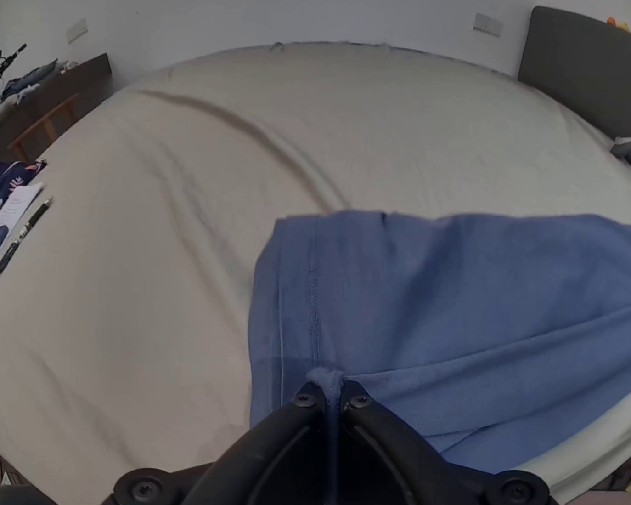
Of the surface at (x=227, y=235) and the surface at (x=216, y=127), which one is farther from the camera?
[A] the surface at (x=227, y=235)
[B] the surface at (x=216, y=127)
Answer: B
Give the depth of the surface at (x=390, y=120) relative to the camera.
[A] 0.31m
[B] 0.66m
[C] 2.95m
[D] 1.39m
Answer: A
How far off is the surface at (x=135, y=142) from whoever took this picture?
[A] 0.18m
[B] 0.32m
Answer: B
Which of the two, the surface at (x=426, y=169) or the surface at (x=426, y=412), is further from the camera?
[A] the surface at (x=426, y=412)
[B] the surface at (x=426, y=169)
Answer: B
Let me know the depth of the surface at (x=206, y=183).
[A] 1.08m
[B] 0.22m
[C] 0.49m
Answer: B
